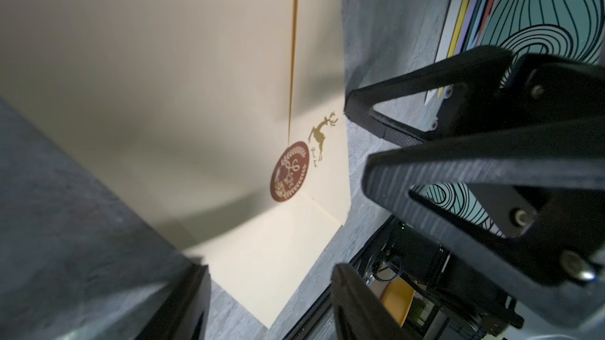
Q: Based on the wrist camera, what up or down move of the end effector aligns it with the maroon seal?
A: 21mm up
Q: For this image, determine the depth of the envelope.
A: 60mm
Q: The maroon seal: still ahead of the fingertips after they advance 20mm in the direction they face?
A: yes
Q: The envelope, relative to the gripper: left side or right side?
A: left
